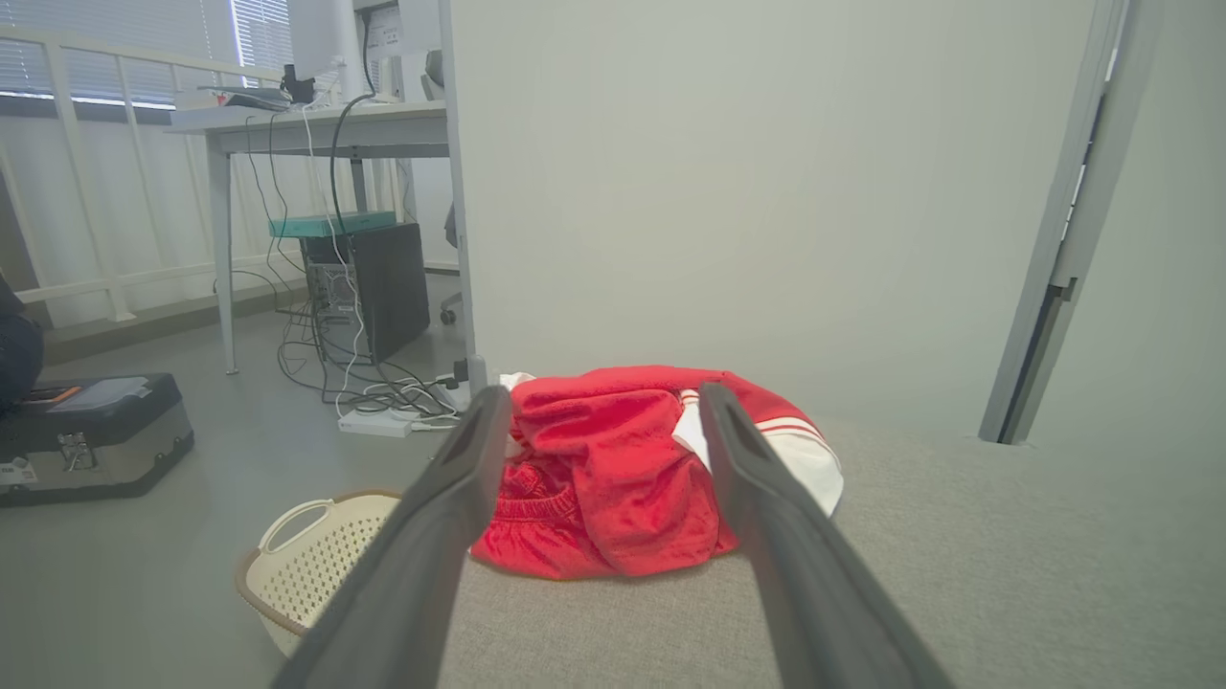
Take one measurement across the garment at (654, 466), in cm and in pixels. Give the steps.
Physical size ≈ 14.1 cm
Edge pixels: (650, 367), (659, 571)
Size in the image = sqrt((659 - 650)^2 + (571 - 367)^2) = 204 px
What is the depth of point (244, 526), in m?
0.907
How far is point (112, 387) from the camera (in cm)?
99.8
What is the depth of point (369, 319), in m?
1.667
